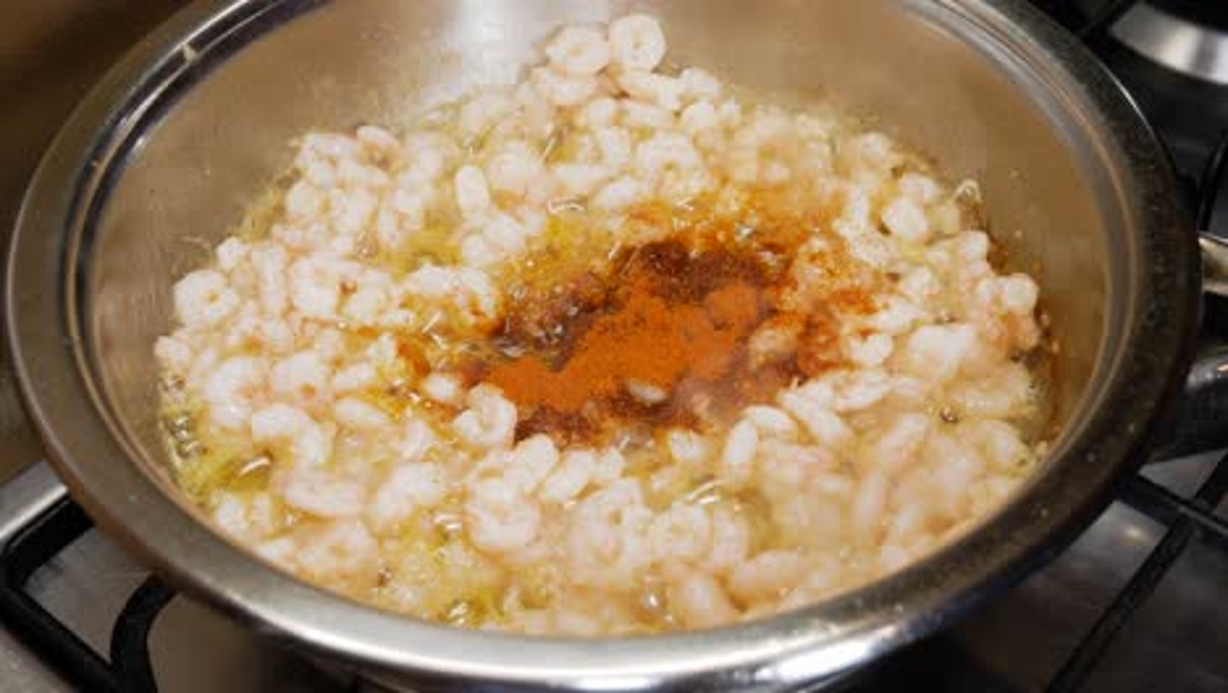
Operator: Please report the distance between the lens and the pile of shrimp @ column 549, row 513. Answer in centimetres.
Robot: Close to 44.9 centimetres.
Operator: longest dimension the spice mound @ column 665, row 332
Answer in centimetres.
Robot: Best guess, 9.7 centimetres.
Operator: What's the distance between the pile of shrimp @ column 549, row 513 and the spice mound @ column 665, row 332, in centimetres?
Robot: Close to 6.2 centimetres.
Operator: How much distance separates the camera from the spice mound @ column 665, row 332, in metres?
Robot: It's about 0.484 metres away.
